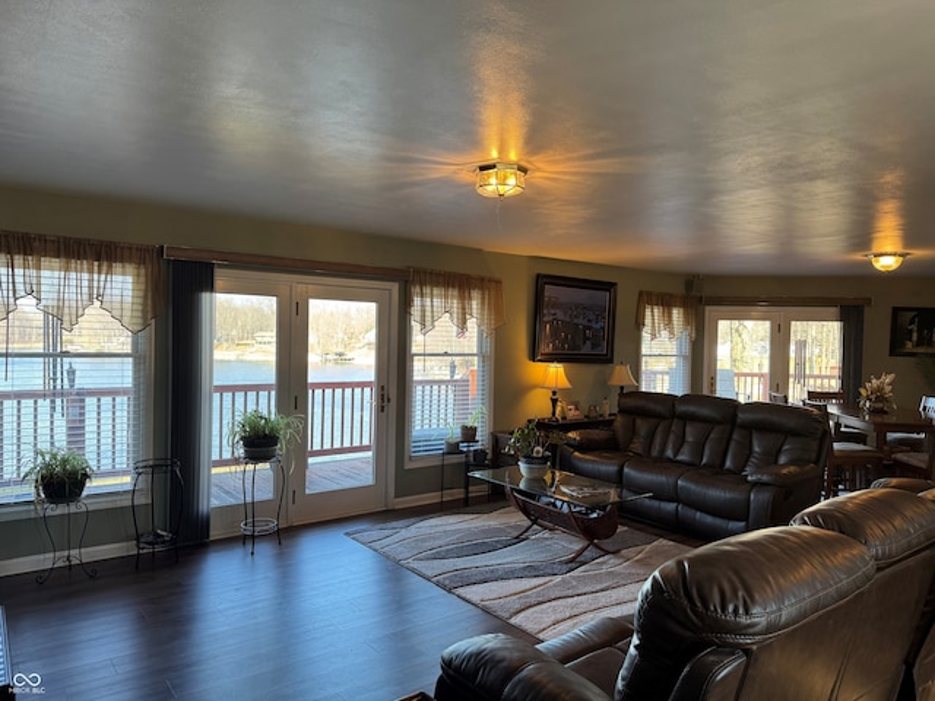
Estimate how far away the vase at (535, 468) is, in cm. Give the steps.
Edge pixels: (518, 465), (549, 465)
Actual size ≈ 23.4 cm
Size in the image = 549 - 518 = 31 px
Focal length ≈ 640 px
Depth = focal length * actual size / size in the image = 640 * 23.4 / 31 = 483.1 cm
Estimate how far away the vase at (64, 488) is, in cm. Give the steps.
Edge pixels: (41, 489), (86, 484)
Actual size ≈ 27.6 cm
Size in the image = sqrt((86 - 41)^2 + (489 - 484)^2) = 45 px
Depth = focal length * actual size / size in the image = 640 * 27.6 / 45 = 392.5 cm
